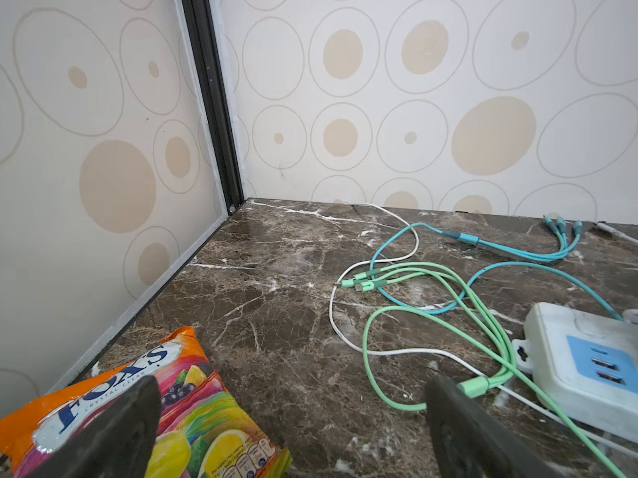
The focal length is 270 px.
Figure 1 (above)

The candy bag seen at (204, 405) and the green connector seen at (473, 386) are 19 cm apart.
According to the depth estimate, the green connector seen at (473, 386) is 20 cm from the camera.
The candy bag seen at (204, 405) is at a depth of 17 cm.
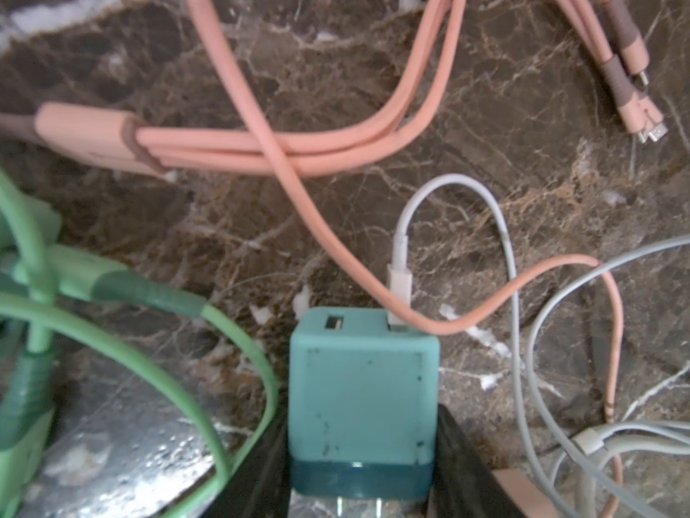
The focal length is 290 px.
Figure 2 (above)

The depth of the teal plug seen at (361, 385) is 7 cm.
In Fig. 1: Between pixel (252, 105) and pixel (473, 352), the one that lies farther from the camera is pixel (252, 105).
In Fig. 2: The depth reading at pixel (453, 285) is 11 cm.
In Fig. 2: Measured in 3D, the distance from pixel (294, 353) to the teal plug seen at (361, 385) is 2 cm.
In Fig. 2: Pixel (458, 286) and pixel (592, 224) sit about 7 cm from each other.
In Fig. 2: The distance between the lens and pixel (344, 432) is 8 cm.
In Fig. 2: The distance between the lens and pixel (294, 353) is 8 cm.
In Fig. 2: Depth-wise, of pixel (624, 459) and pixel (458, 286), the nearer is pixel (458, 286).
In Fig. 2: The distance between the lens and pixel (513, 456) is 13 cm.
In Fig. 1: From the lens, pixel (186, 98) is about 41 cm away.
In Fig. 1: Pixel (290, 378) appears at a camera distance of 22 cm.
